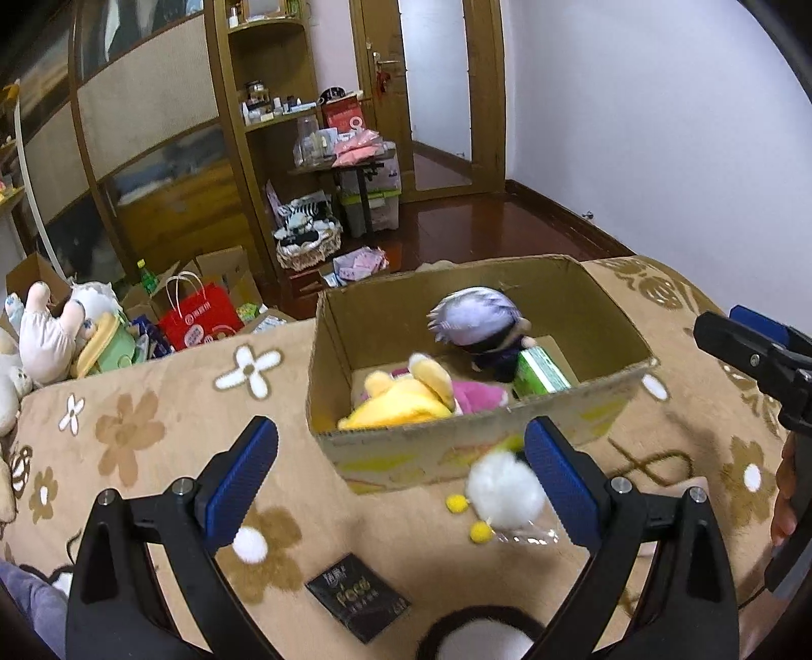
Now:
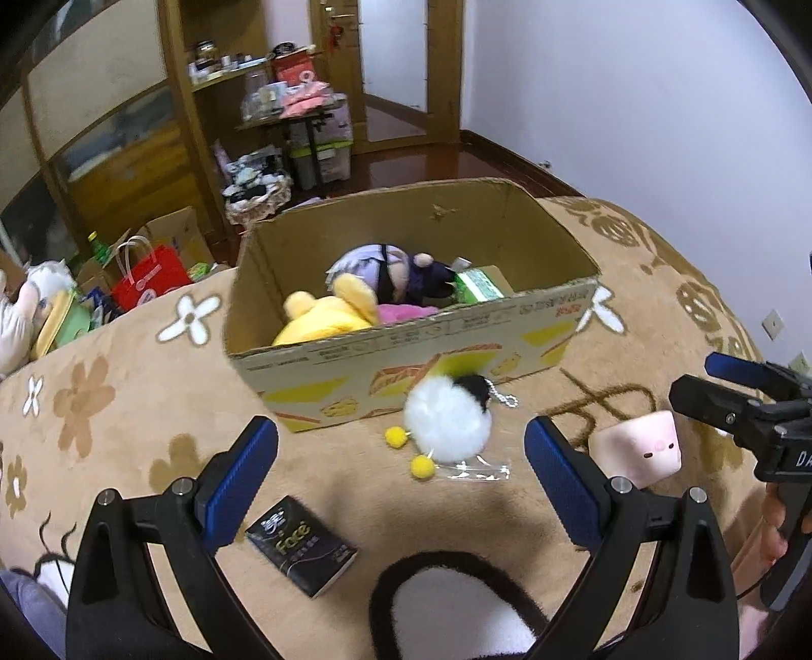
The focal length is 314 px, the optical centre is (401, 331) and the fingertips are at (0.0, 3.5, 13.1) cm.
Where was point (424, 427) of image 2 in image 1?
[485, 497]
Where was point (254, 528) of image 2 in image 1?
[315, 581]
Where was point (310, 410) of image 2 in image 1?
[378, 477]
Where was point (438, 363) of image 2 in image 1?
[505, 441]
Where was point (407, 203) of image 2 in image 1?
[474, 279]
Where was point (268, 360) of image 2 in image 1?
[352, 439]
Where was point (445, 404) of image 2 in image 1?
[508, 478]
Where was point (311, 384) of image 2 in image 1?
[386, 456]
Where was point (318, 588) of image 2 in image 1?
[372, 636]
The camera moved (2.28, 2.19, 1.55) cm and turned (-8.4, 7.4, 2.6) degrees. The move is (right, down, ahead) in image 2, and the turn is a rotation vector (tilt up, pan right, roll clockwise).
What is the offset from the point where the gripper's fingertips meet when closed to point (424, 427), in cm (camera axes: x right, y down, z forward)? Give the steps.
Same point in image 1: (485, 497)
Lens distortion: too large to triangulate
Estimated depth ≈ 19.1 cm
Right of the camera ≈ 1.4 cm
Down from the camera ≈ 6.1 cm
From the fingertips = (right, down, depth) - fingertips = (1.4, 6.1, 19.1) - (0.0, 3.5, 13.1) = (1.4, 2.6, 6.0) cm
Between the fingers? no
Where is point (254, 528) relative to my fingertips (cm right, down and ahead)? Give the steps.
Same point in image 1: (315, 581)
Lens distortion: too large to triangulate
Estimated depth ≈ 15.9 cm
Right of the camera ≈ -9.7 cm
Down from the camera ≈ 12.9 cm
From the fingertips = (right, down, depth) - fingertips = (-9.7, 12.9, 15.9) - (0.0, 3.5, 13.1) = (-9.7, 9.4, 2.8) cm
Between the fingers? no
